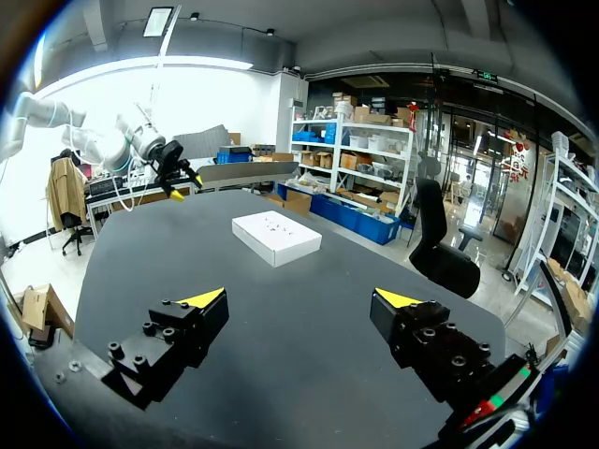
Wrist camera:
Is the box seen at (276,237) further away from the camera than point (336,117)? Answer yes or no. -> No
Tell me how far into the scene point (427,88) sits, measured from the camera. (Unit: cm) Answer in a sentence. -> The distance between the lens and point (427,88) is 265.7 centimetres.
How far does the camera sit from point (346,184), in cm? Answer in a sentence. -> Looking through the camera, point (346,184) is about 331.8 centimetres away.
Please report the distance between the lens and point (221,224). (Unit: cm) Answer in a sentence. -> The distance from the camera to point (221,224) is 57.2 centimetres.
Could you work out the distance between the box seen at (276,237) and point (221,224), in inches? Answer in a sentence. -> distance from the box seen at (276,237) to point (221,224) is roughly 9.1 inches
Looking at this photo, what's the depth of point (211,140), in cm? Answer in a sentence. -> In camera coordinates, point (211,140) has a depth of 281.7 centimetres.
